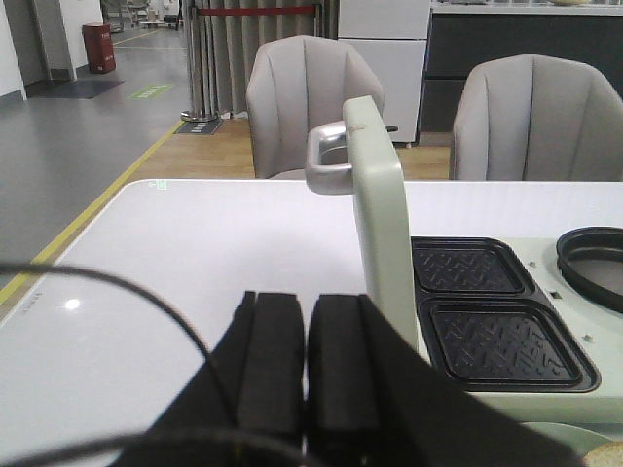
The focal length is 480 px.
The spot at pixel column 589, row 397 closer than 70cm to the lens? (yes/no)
yes
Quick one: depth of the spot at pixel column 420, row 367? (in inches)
about 3.2in
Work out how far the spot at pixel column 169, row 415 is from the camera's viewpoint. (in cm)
about 7.1cm
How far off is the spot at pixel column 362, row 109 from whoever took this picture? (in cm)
about 45.1cm
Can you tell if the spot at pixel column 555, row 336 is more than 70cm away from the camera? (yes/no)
no
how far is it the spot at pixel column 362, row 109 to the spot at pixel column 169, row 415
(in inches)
about 16.0in
